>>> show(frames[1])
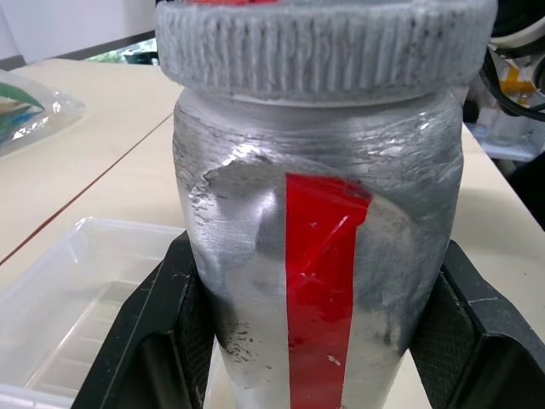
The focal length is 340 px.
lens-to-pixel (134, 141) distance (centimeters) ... 36.6
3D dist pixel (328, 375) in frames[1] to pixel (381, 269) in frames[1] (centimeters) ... 2.9
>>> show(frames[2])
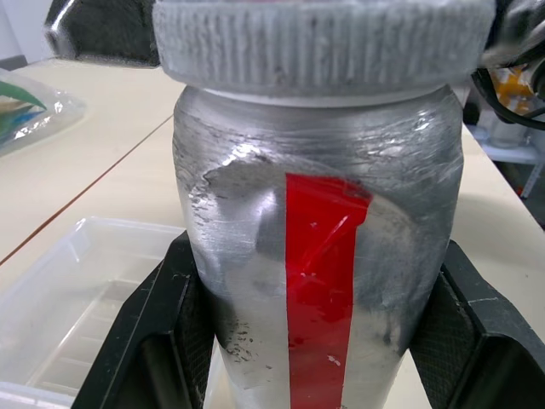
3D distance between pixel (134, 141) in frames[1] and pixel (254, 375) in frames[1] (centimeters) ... 34.4
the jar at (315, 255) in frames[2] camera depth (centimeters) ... 5.5
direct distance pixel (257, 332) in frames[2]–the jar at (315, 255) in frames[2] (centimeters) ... 2.2
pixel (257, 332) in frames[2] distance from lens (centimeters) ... 6.6
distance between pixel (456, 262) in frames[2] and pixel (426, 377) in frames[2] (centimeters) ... 2.6
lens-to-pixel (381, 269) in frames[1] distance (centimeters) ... 5.7
